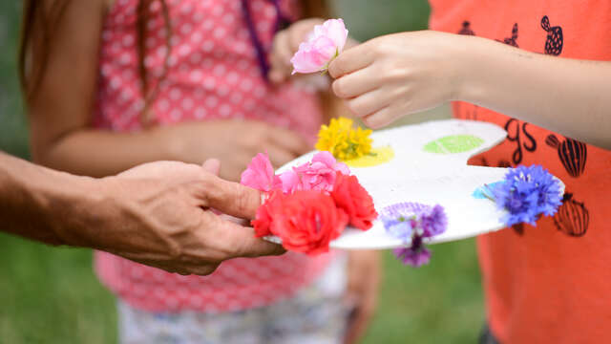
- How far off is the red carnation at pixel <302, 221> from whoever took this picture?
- About 58.5 cm from the camera.
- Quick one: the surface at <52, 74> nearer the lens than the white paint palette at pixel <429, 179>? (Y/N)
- N.
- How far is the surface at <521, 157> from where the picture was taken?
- Looks like 68.2 cm.
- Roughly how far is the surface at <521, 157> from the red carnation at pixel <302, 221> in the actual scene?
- Looks like 21.3 cm.
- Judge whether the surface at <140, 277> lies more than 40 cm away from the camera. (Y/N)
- Y.
